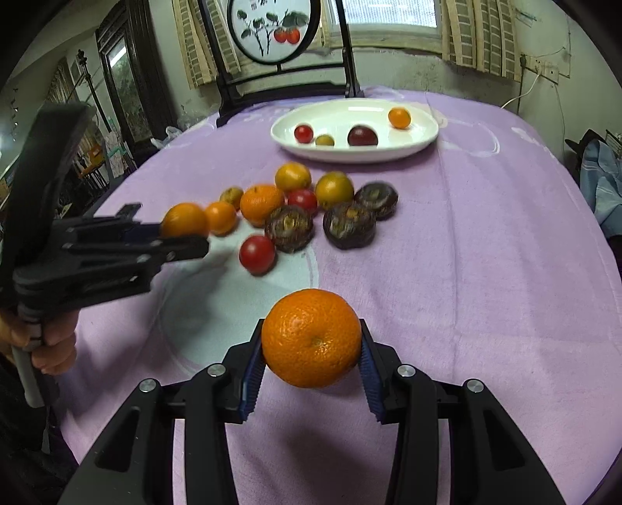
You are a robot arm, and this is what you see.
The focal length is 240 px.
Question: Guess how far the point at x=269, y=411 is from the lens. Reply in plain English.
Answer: Maybe 5.1 inches.

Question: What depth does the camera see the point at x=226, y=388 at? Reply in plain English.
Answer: I'd estimate 2.7 inches.

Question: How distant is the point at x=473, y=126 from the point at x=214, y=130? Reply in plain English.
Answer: roughly 22.9 inches

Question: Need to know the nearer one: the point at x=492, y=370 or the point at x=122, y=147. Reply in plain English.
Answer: The point at x=492, y=370 sits closer.

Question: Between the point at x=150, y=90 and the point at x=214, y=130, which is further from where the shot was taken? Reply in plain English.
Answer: The point at x=150, y=90 is further.

